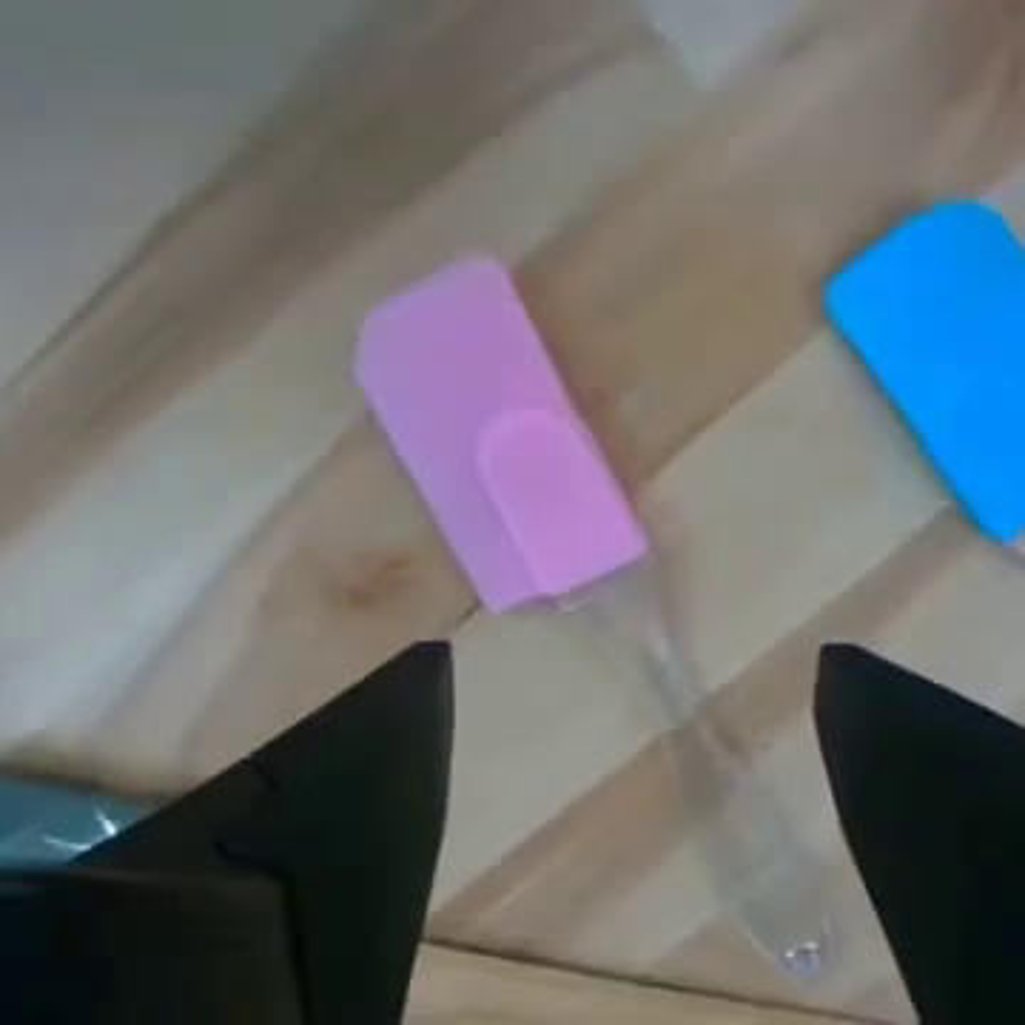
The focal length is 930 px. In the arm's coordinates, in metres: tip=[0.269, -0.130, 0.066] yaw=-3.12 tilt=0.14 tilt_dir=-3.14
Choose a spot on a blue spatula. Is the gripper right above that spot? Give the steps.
Blue spatula: pixel (975, 363)
Spot straight below the gripper: (565, 516)
Offset right in the picture ≈ 0.070 m
Offset up in the picture ≈ 0.028 m
Picture right, in the arm's axes = (cos(yaw), sin(yaw)) = (cos(-3.12), sin(-3.12)) = (-1.000, -0.022)
Picture up, in the arm's axes = (-sin(yaw), cos(yaw)) = (0.022, -1.000)
Move = offset right × picture right + offset up × picture up = 0.070 × (-1.000, -0.022) + 0.028 × (0.022, -1.000) = (-0.069, -0.030) m
Target = tip + move = (0.269, -0.130) + (-0.069, -0.030) = (0.200, -0.160) m
Length of the move = √((-0.069)² + (-0.030)²) = 0.075 m
Lined up (within 0.02 m)? 0.075 ≥ 0.02, so no
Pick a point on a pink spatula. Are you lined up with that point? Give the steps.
Pink spatula: pixel (496, 437)
Spot straight below the gripper: (565, 516)
Offset right in the picture ≈ -0.012 m
Offset up in the picture ≈ 0.015 m
Picture right, in the arm's axes = (cos(yaw), sin(yaw)) = (cos(-3.12), sin(-3.12)) = (-1.000, -0.022)
Picture up, in the arm's axes = (-sin(yaw), cos(yaw)) = (0.022, -1.000)
Move = offset right × picture right + offset up × picture up = -0.012 × (-1.000, -0.022) + 0.015 × (0.022, -1.000) = (0.012, -0.015) m
Target = tip + move = (0.269, -0.130) + (0.012, -0.015) = (0.281, -0.145) m
Length of the move = √(0.012² + (-0.015)²) = 0.019 m
Lined up (within 0.02 m)? 0.019 < 0.02, so yes
